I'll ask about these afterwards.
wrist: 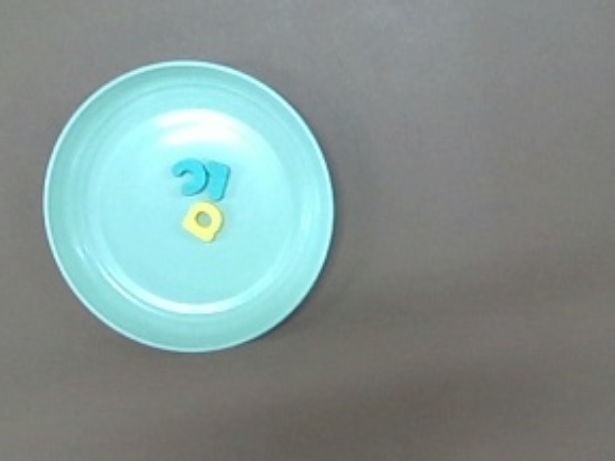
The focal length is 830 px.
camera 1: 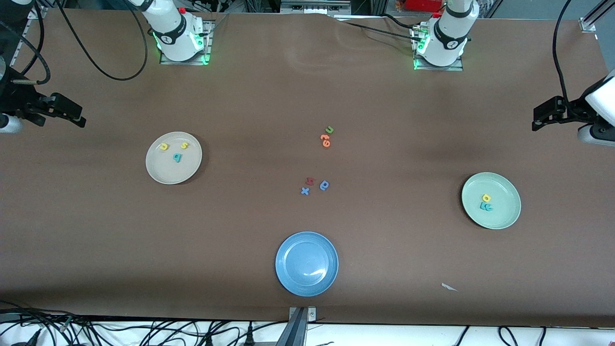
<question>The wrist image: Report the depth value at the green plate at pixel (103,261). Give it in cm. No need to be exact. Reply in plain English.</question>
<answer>Somewhere near 58 centimetres.</answer>
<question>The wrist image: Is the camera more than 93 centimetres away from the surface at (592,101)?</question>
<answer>no</answer>
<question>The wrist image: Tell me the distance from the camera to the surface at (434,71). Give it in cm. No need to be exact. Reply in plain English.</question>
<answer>The camera is 57 centimetres from the surface at (434,71).</answer>
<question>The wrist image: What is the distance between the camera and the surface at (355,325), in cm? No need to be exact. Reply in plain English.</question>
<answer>The surface at (355,325) sits about 59 centimetres away.</answer>
